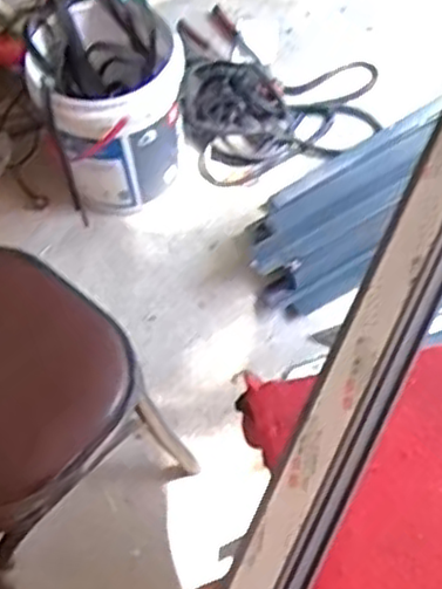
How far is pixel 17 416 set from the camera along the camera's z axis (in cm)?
116.8

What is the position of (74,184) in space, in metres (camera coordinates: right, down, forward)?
(-0.321, -0.241, 1.773)

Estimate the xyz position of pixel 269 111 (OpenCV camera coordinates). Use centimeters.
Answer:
(11.9, -45.3, 200.7)

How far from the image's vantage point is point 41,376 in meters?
1.17

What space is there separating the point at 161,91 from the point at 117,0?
0.25 metres

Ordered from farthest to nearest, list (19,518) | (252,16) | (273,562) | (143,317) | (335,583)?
(252,16) > (143,317) > (19,518) > (335,583) > (273,562)

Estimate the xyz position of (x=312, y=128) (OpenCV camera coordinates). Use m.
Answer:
(0.224, -0.408, 1.987)

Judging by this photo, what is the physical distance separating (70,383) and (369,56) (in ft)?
4.56

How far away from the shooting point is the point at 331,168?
1818 millimetres

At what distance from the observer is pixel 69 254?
1.81 m

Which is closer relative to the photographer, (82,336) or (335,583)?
(335,583)

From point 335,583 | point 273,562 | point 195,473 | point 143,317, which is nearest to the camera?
point 273,562

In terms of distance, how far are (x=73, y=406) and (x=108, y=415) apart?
2.23 inches

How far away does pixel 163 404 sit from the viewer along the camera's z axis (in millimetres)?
1622

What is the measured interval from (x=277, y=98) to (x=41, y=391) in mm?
1128

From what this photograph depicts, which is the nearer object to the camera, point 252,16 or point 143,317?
point 143,317

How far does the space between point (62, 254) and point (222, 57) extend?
2.243 ft

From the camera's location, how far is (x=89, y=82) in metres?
1.83

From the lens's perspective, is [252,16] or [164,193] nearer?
[164,193]

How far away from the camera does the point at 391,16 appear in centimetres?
224.3

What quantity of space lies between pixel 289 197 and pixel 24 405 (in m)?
0.82

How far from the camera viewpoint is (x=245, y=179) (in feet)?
6.32

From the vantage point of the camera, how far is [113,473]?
1.51 metres
